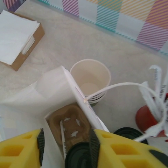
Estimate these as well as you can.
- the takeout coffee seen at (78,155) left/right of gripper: right
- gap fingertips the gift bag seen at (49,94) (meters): 0.176
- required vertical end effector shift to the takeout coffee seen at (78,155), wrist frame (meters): down 0.188
